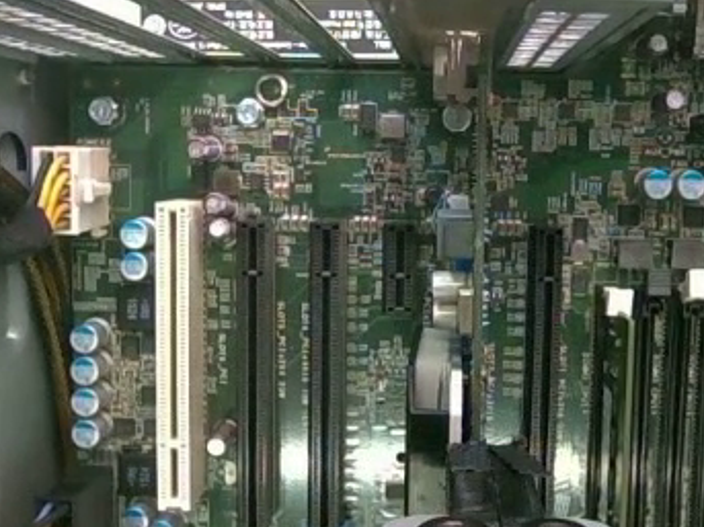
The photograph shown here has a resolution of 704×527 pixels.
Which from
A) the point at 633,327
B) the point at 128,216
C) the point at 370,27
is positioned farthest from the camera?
the point at 128,216

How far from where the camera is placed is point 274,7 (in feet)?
0.464

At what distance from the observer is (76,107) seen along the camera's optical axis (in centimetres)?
23.6

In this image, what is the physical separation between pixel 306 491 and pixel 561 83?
0.138 meters

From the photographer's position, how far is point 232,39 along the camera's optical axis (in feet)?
0.627

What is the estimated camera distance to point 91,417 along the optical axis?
24.2 cm

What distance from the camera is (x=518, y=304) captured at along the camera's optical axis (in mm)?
227

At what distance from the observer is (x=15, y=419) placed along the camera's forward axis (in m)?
0.231

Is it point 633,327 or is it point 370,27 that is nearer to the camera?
point 370,27

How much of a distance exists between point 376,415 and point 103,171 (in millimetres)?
103

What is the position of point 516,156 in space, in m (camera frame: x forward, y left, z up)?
(0.224, -0.046, 0.030)

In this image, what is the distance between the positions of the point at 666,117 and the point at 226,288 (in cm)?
13.3

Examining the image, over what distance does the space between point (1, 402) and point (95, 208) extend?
0.056m

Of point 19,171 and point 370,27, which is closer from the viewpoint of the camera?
point 370,27

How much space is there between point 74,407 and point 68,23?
0.381ft

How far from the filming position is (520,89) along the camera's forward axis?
0.221 metres

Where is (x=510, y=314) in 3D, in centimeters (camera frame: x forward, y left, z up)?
(22.8, -4.5, -1.5)

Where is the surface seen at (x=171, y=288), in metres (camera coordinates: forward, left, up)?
(0.229, 0.049, -0.006)

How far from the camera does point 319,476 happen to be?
0.787 ft

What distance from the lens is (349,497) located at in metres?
0.241

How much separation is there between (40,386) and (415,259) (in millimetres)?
112

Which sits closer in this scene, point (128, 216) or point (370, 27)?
point (370, 27)

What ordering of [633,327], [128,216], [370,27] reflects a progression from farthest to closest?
[128,216] → [633,327] → [370,27]
